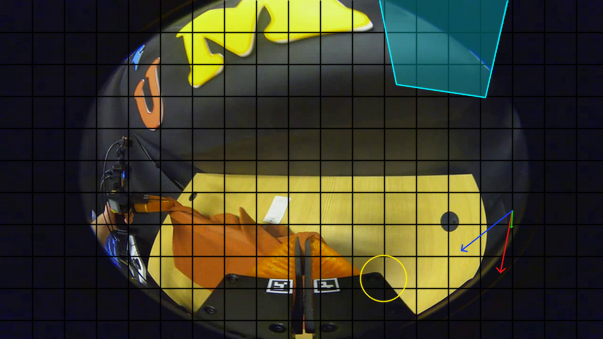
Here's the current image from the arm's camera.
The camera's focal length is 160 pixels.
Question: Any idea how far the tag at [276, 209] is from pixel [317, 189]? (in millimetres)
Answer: 116 millimeters

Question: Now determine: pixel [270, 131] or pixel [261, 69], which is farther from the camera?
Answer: pixel [270, 131]

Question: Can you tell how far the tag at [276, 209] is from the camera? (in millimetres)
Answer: 365 millimeters

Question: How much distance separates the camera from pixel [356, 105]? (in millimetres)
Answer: 174 millimeters

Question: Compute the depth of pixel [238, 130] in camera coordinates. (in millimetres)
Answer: 260 millimeters

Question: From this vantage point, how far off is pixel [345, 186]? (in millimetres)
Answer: 358 millimeters

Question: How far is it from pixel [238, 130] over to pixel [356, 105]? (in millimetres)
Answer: 212 millimeters

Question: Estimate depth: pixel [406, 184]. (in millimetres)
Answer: 305 millimeters

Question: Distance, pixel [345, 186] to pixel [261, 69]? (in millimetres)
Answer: 323 millimeters

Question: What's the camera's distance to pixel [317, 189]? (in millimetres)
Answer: 376 millimeters

